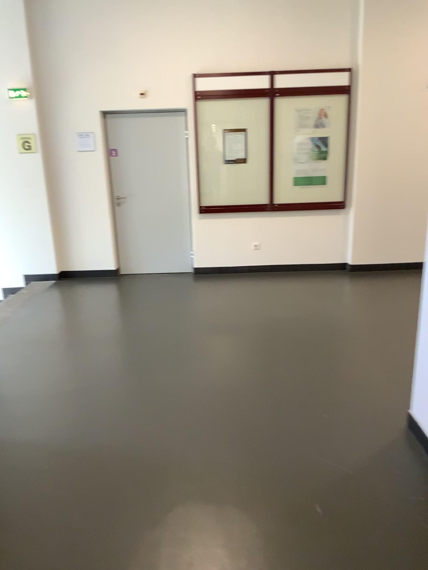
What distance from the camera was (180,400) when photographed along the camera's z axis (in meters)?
3.01

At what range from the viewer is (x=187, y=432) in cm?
267

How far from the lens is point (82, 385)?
3.25 meters

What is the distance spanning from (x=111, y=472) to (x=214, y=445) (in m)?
0.55

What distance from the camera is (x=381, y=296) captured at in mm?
4906

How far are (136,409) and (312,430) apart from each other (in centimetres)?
107

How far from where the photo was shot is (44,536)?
1979mm

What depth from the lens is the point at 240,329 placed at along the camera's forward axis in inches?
165

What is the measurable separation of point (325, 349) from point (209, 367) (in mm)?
946

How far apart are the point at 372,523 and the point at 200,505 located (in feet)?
2.43

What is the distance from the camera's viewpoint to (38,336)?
13.6ft

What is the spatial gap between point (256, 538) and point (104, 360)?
2.01 meters

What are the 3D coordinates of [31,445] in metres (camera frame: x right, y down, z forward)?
(-1.00, 0.92, 2.60)

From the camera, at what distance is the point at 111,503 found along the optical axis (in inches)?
84.7

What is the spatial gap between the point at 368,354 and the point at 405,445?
1162 millimetres

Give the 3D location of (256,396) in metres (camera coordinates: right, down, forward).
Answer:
(0.28, 0.76, 3.04)

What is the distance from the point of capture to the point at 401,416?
2.78 meters

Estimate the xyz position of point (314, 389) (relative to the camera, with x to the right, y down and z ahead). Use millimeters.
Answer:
(666, 730, 3105)
